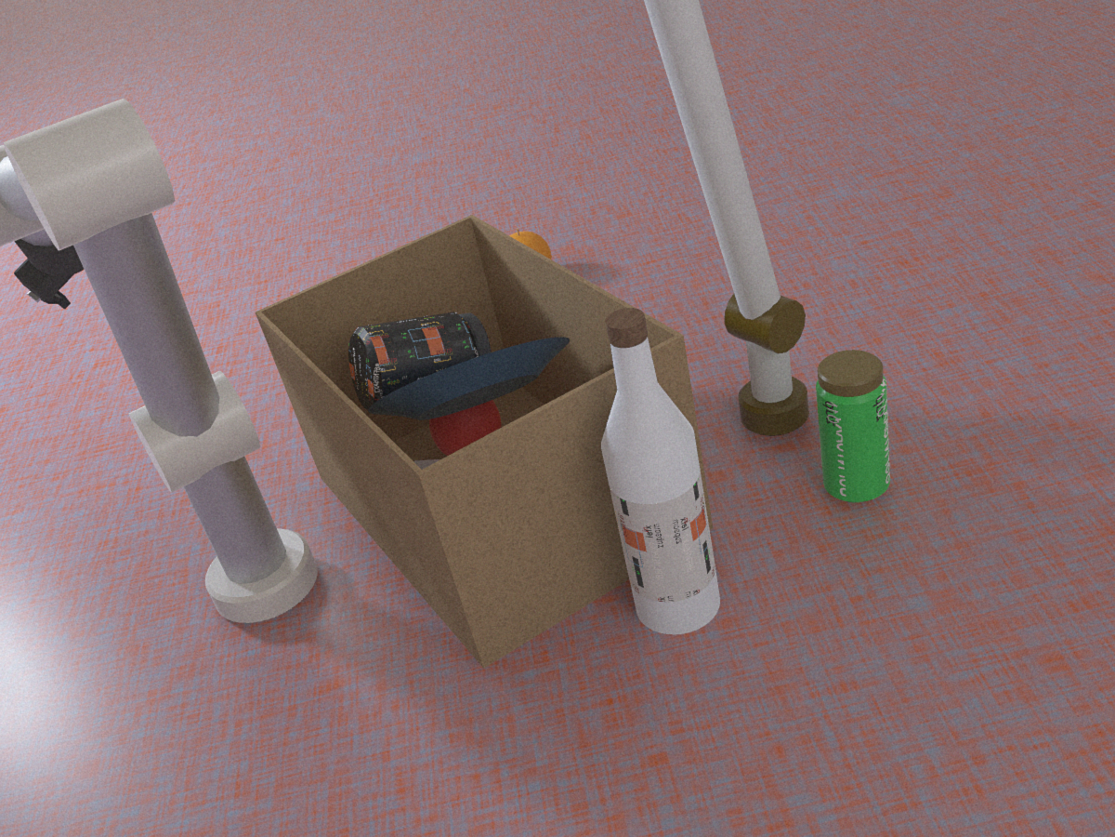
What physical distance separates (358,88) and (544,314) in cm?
140.7

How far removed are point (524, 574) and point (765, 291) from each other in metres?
0.363

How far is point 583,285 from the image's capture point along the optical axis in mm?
1099

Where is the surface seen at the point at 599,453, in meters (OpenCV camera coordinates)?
(0.036, 0.030, 0.991)

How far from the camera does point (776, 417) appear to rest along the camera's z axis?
1.190 meters

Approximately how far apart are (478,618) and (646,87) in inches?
54.07

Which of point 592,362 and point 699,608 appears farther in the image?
point 592,362

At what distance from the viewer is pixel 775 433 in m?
1.202

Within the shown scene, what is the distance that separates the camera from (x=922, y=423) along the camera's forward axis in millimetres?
1178

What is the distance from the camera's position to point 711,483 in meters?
1.167

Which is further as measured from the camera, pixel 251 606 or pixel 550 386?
pixel 550 386

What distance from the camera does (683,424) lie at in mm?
917

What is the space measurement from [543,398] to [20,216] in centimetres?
57.3

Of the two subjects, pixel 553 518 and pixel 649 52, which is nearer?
pixel 553 518

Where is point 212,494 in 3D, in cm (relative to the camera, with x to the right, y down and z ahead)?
(-31.6, 6.9, 106.0)

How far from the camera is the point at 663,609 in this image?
994 millimetres

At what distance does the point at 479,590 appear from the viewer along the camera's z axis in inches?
38.61
